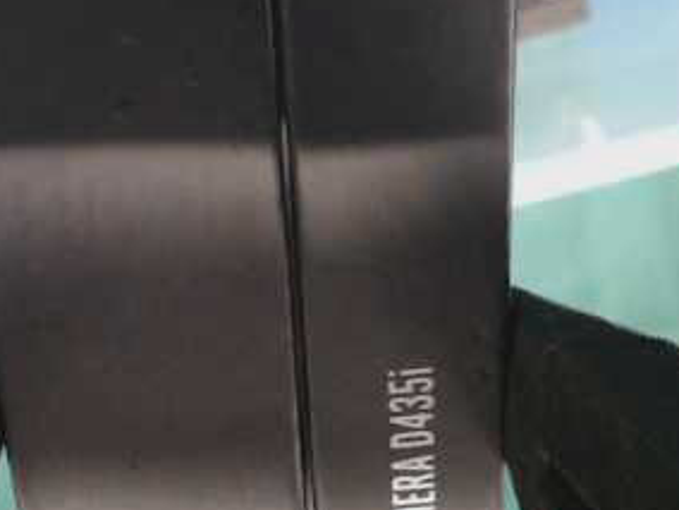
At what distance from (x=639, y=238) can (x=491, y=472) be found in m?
0.407

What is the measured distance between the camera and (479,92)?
142 mm

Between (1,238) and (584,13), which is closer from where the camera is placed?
(1,238)

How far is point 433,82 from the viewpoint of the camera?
0.141 m

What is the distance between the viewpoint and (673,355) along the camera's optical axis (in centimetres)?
13.5

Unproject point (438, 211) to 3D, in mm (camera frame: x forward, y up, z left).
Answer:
(148, 4, -10)

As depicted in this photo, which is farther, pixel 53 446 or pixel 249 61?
pixel 53 446

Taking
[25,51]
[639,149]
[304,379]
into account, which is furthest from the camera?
[639,149]

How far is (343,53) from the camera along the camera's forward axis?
139 mm

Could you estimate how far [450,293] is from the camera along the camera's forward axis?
15.3 cm

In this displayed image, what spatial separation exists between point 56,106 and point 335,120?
0.085 feet

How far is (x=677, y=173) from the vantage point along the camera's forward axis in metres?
0.552

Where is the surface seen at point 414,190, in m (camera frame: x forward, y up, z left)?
(0.147, 0.006, -0.007)

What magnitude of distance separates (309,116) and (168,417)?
0.122ft

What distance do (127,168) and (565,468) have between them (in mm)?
50

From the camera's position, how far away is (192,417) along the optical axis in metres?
0.159

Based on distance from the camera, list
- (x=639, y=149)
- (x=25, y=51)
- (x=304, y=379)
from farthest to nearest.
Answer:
(x=639, y=149)
(x=304, y=379)
(x=25, y=51)

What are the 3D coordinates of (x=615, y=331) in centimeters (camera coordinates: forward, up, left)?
(14.5, -0.7, -2.6)

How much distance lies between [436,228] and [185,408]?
0.107ft

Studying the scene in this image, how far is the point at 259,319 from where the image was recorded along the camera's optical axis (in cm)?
15.3

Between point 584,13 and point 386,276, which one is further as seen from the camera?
point 584,13

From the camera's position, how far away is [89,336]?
0.502ft
